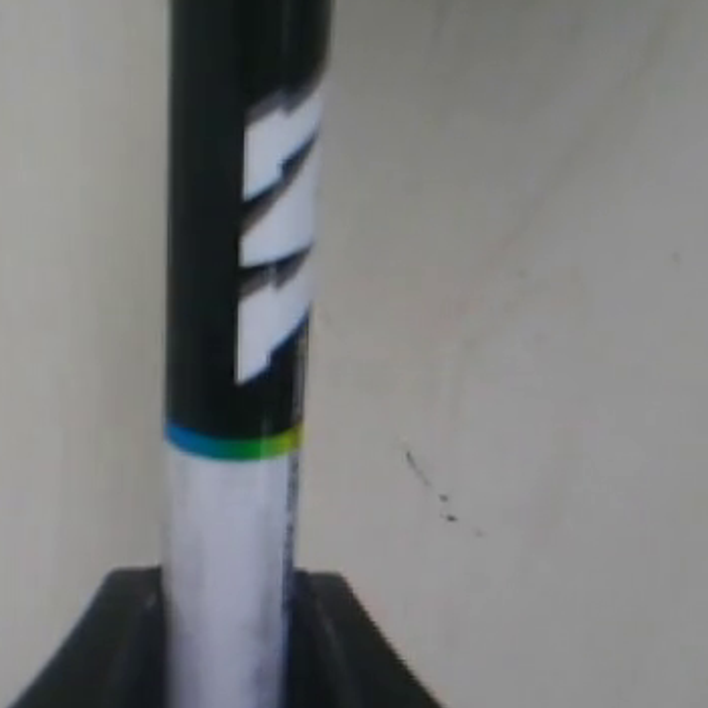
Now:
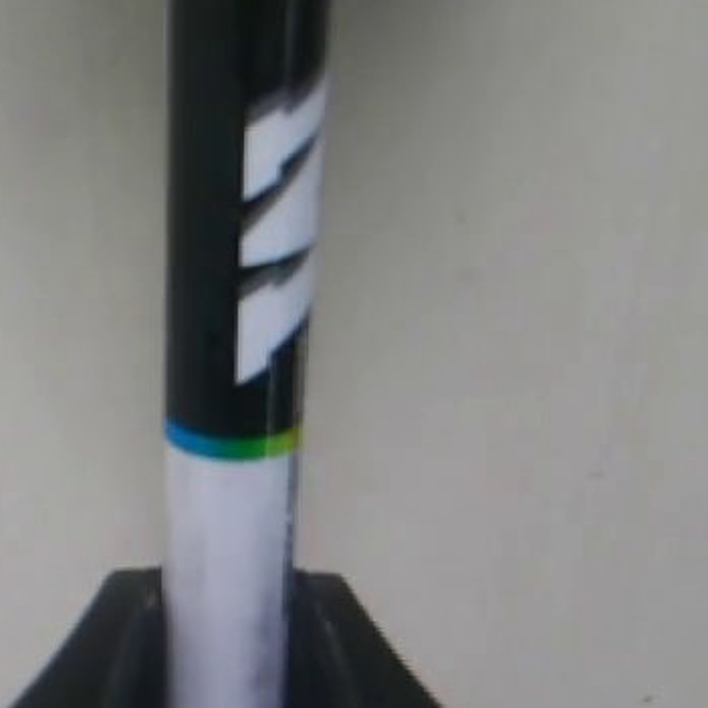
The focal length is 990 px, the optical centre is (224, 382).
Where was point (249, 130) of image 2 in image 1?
moved
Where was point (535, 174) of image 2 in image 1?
out of view
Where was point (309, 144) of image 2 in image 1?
moved
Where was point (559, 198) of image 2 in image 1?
out of view
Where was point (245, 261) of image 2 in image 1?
moved
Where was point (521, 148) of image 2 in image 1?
out of view
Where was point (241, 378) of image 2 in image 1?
moved
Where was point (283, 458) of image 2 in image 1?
moved
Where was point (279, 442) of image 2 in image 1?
moved
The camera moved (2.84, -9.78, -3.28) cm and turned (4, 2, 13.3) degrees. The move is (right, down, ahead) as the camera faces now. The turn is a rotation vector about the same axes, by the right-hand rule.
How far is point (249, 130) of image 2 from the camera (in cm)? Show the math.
In image 1: it moved, so can't triangulate
Depth ≈ 8.3 cm
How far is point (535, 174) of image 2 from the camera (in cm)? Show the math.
In image 1: out of view, so can't triangulate
Depth ≈ 13.7 cm
